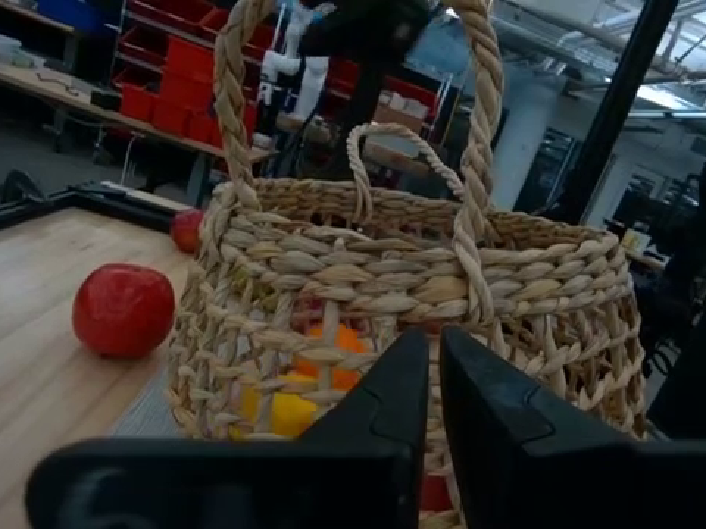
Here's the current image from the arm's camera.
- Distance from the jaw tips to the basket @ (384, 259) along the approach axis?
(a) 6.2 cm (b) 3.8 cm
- a
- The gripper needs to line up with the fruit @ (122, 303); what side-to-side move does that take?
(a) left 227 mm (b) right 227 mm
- a
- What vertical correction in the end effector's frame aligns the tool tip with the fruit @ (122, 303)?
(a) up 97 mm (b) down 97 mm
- b
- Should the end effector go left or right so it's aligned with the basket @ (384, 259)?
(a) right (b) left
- b
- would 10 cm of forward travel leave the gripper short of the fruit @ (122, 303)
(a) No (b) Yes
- b
